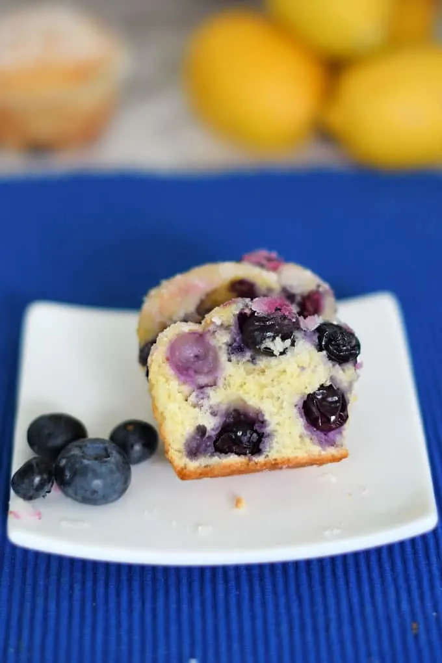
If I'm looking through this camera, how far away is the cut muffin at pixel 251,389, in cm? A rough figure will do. 32 centimeters from the camera.
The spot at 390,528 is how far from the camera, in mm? Estimated at 311 millimeters.
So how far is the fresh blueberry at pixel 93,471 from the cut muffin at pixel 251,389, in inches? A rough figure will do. The distance is about 2 inches.
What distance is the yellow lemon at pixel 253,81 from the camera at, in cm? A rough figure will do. Somewhere near 46 centimeters.
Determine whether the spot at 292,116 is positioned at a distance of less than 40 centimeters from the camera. No
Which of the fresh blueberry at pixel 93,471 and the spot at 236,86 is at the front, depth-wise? The nearer one is the fresh blueberry at pixel 93,471.
